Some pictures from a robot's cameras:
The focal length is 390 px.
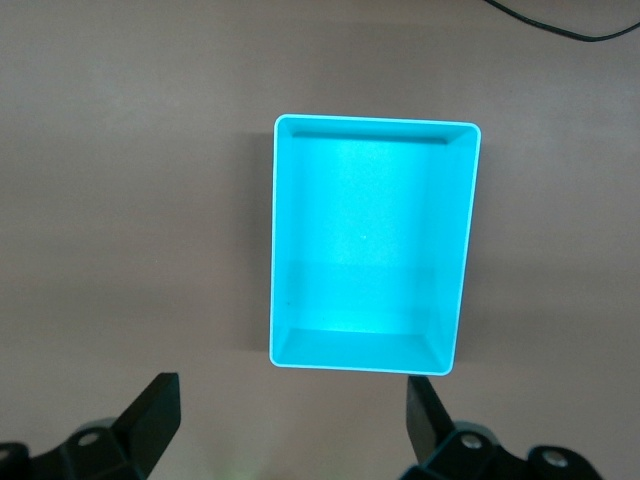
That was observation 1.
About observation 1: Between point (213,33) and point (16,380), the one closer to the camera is point (213,33).
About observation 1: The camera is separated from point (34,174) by 56.0 centimetres.
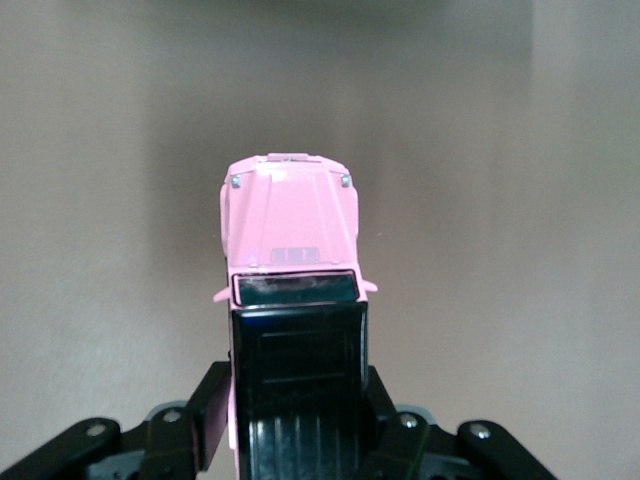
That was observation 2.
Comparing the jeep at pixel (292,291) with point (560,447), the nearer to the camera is the jeep at pixel (292,291).
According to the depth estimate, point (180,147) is 24.7 centimetres from the camera.
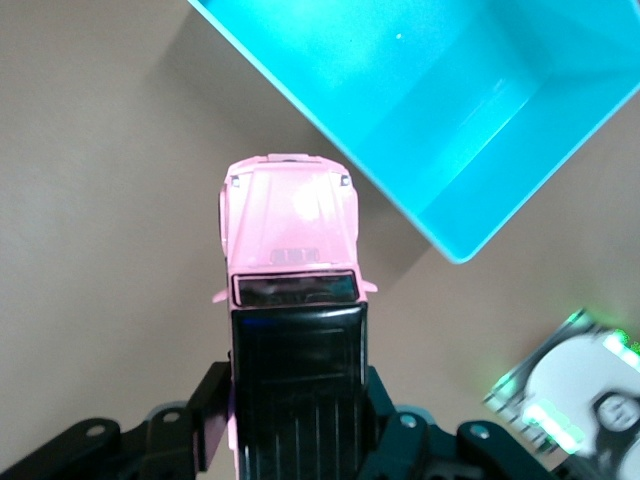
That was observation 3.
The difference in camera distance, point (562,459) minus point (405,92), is 11.1 centimetres.
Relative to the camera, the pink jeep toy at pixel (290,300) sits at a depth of 12.8 centimetres.
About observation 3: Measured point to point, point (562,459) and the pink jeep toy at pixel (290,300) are 51.9 centimetres apart.
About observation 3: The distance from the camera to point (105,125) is 32.2 centimetres.
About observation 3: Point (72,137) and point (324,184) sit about 28.2 centimetres from each other.
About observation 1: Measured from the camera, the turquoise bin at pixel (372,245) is 56.4 centimetres away.
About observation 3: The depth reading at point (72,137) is 32.0 centimetres.
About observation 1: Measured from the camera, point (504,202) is 54.8 centimetres away.
